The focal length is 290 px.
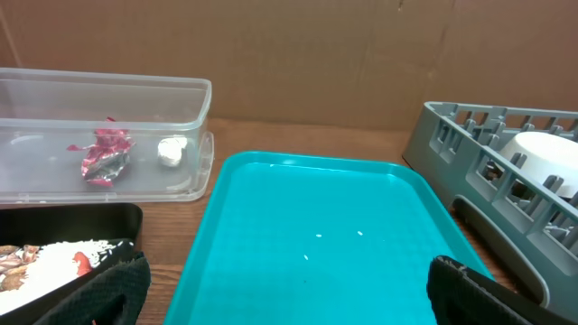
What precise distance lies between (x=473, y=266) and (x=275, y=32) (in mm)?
461

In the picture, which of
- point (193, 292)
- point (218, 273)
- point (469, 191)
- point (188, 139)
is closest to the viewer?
point (193, 292)

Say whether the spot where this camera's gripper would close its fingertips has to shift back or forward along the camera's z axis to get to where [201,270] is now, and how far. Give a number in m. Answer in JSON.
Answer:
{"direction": "forward", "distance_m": 0.184}

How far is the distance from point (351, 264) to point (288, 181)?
6.28 inches

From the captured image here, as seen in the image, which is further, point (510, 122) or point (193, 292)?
point (510, 122)

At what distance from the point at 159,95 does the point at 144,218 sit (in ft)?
0.672

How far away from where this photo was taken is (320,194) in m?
0.406

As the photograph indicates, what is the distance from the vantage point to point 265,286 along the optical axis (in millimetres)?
273

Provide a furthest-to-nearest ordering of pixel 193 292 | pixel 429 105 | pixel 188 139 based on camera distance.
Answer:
pixel 429 105, pixel 188 139, pixel 193 292

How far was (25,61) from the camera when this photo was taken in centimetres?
52.3

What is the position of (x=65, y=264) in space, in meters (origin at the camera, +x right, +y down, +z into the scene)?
(-0.198, 0.090, 0.256)

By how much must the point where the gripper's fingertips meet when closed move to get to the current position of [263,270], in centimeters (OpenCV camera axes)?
(-2.5, 7.2, 19.3)

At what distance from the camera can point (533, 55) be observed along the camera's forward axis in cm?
57.7

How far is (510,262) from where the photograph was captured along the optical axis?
31.8cm

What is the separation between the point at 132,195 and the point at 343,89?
0.419m

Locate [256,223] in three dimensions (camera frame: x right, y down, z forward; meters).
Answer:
(-0.040, 0.070, 0.344)

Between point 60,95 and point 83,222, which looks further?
point 60,95

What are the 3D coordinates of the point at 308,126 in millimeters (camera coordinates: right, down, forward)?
(38, -76, 609)

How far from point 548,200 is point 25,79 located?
2.187ft

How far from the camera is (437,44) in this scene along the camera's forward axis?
553mm

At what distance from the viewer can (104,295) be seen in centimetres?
7.3

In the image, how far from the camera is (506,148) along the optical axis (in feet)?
1.385

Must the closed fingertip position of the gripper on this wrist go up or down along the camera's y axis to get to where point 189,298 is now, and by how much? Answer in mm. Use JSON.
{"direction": "down", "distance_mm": 83}

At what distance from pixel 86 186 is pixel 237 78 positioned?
31.7 centimetres

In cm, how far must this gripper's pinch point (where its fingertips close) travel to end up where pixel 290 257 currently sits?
22.0

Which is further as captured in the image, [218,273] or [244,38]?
[244,38]

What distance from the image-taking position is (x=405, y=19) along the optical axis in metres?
0.526
